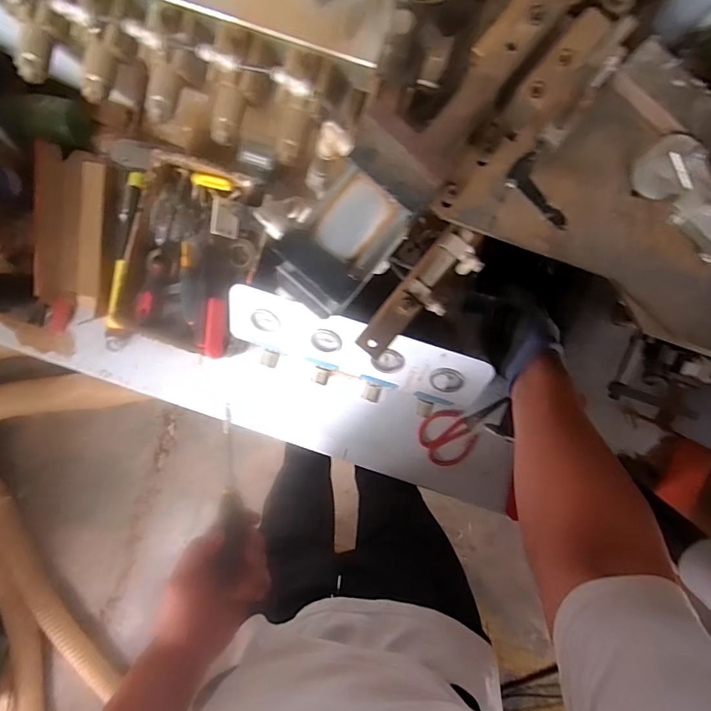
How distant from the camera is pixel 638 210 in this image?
40.7cm

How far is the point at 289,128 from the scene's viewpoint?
447mm

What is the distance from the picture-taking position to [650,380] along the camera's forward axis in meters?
0.74

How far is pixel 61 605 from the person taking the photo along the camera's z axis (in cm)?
162.6

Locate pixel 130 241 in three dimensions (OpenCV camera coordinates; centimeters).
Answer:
(-35.9, -18.2, 70.2)

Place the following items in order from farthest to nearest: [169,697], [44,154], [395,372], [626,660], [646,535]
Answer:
1. [44,154]
2. [395,372]
3. [169,697]
4. [646,535]
5. [626,660]

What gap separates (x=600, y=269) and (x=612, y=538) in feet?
0.81

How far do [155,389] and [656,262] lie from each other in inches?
30.97

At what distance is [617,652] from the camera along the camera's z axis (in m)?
0.26

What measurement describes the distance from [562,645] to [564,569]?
0.228 ft

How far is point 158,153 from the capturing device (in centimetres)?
65.9

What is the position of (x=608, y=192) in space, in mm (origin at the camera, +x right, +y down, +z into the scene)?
(235, -151, 407)

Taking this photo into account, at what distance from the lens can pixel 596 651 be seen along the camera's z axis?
26.7cm

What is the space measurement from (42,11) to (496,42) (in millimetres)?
453

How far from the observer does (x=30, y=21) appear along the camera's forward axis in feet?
1.46

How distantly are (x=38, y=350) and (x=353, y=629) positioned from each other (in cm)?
75.5

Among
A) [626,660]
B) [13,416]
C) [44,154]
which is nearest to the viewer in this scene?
[626,660]

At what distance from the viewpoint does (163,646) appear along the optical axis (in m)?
0.42

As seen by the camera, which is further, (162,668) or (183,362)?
(183,362)

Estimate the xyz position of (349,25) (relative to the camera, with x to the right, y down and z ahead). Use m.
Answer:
(-0.006, -0.306, 0.407)

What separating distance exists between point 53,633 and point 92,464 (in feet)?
2.23

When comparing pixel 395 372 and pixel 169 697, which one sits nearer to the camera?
pixel 169 697

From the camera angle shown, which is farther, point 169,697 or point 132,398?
point 132,398
